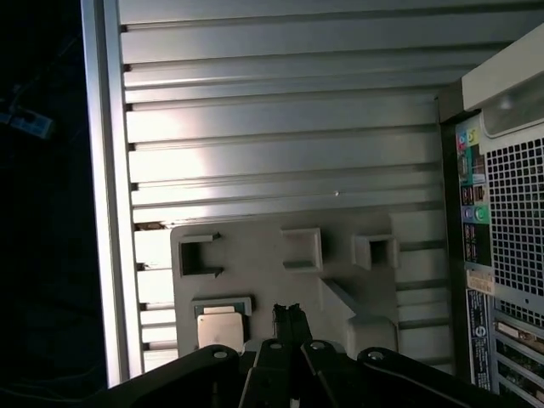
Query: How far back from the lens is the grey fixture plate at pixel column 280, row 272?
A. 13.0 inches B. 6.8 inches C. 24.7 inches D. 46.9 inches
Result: A
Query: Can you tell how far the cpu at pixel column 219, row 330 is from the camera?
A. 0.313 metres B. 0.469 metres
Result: A
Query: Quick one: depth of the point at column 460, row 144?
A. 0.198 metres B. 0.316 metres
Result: B
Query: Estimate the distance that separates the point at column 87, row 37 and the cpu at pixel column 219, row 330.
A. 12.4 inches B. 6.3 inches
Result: A
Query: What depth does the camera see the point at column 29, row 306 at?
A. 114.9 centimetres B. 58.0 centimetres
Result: A
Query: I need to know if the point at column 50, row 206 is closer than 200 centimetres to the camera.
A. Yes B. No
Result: A
